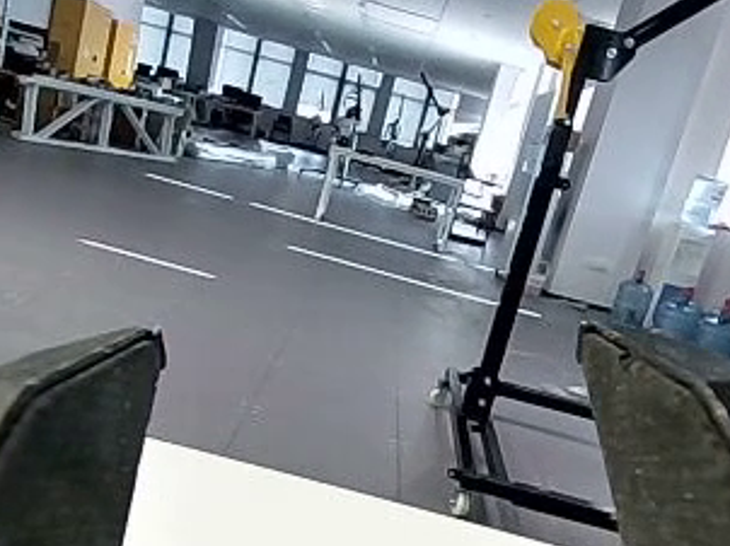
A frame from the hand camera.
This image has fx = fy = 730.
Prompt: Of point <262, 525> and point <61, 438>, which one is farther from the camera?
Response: point <262, 525>

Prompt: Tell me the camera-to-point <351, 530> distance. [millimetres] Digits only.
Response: 339

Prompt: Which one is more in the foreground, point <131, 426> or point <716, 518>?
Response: point <716, 518>

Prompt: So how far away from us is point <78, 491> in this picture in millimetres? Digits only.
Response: 75

